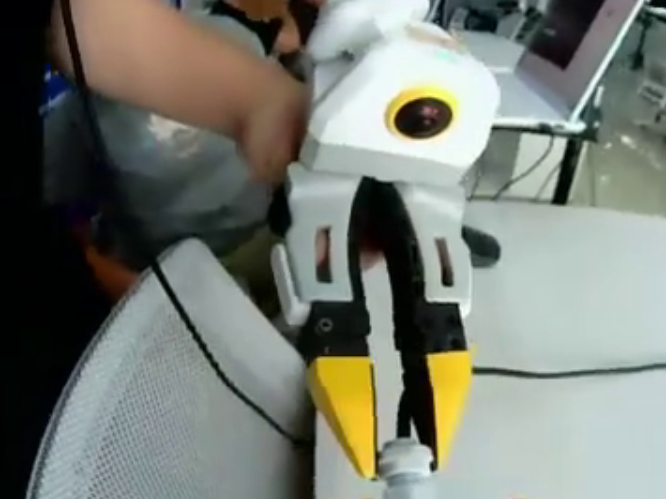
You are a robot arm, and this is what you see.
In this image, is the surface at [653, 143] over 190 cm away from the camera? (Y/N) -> Y
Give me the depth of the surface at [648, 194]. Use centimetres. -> 223 cm
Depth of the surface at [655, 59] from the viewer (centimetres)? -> 313 cm
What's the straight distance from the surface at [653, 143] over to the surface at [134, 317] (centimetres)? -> 468 cm
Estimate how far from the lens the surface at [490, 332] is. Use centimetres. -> 38 cm
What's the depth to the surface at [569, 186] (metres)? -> 0.68 m
